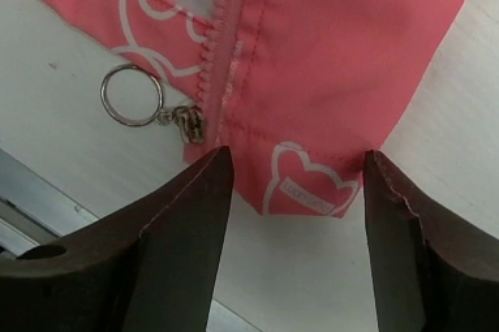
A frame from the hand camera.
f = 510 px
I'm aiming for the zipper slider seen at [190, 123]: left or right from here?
left
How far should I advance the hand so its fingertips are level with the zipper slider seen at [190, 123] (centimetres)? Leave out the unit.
2
